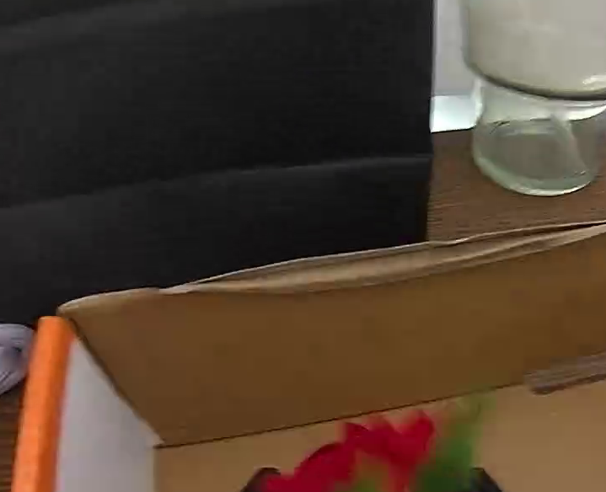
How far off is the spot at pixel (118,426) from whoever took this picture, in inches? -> 6.4
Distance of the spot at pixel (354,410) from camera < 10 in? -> Yes.
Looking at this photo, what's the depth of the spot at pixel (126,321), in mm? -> 155
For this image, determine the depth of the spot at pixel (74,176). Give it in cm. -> 19.3
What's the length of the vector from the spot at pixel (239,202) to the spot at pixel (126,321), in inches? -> 2.5
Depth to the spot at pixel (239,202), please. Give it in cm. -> 20.3
